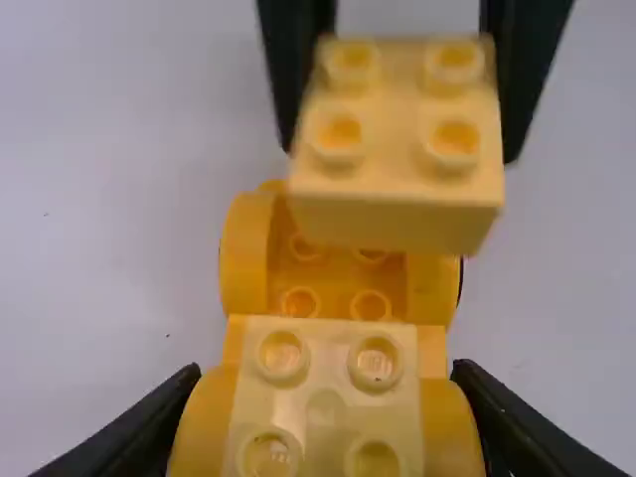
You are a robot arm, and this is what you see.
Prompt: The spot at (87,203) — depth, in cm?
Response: ~13.8 centimetres.

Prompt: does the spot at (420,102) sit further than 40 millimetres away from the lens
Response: Yes.

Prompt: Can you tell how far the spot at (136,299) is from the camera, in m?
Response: ~0.120 metres.

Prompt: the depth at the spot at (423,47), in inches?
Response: ~2.7 inches.

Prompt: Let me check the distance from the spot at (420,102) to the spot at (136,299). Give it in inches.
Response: ~4.0 inches.

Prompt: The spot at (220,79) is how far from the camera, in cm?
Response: ~16.9 centimetres.

